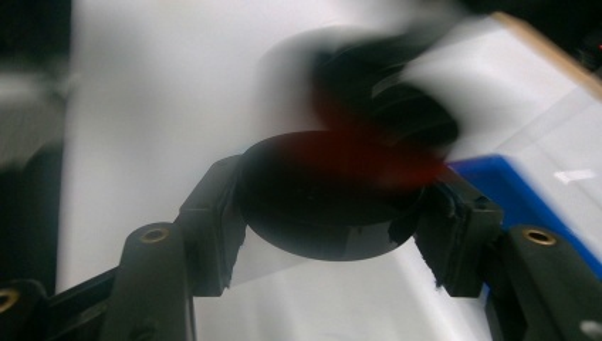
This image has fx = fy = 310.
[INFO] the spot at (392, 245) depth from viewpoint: 84 mm
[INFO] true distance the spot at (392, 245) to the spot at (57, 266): 168 mm
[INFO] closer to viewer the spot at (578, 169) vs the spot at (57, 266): The spot at (57, 266)
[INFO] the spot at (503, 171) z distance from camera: 212 mm
